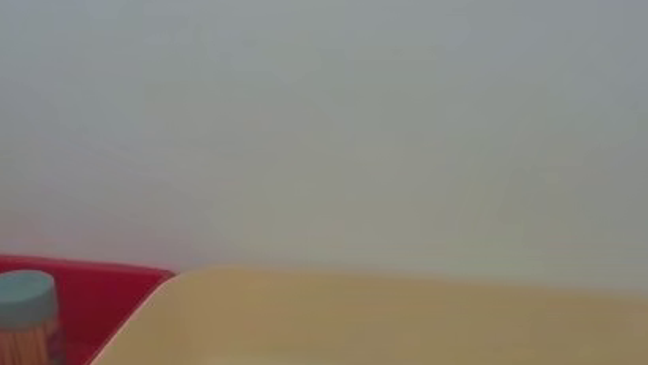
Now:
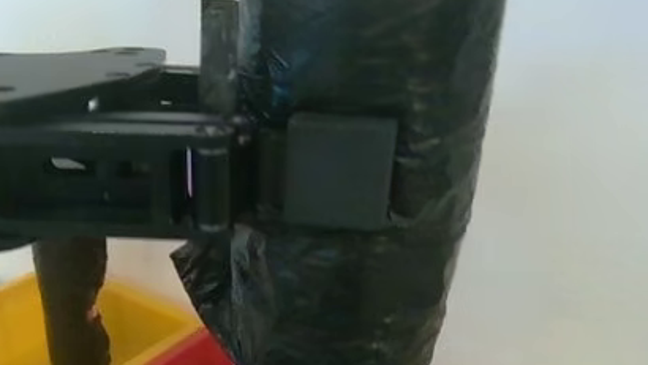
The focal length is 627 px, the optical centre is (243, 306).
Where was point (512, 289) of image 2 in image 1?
[220, 146]
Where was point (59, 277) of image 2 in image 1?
out of view
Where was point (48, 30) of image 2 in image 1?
out of view
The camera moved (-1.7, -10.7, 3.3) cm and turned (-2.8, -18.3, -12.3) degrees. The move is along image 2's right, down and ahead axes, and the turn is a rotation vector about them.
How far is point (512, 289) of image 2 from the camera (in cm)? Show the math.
Match in image 1: (220, 146)
Lens distortion: small
Corrected for the turn = (220, 146) rotated by (2.8, 18.3, 12.3) degrees = (466, 125)
Shift in y = 125 - 289 = -164 px
Pixels from centre = 125 - 306 = -181 px
Depth = (focal length × move down - pixels from centre × move ahead) / shift = (627 × (-10.7) - (-181) × 3.3) / (-164) = (-6708.9 - (-597.3)) / (-164) = -6111.6 / (-164) = 37.3 cm
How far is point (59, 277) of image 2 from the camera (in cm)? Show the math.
Match in image 1: out of view, so can't triangulate
Depth by eye ≈ 45.2 cm
